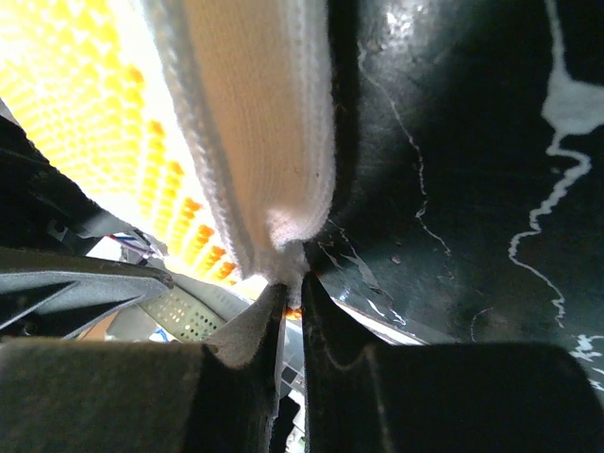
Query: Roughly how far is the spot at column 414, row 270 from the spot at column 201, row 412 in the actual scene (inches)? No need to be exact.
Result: 3 in
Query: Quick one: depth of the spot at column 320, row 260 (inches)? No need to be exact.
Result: 5 in
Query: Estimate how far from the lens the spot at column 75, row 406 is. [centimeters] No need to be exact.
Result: 3 cm
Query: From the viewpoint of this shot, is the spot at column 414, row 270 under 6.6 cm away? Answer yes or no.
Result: no
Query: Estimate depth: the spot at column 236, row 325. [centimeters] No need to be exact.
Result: 9 cm
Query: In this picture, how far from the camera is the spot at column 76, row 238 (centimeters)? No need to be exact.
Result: 21 cm
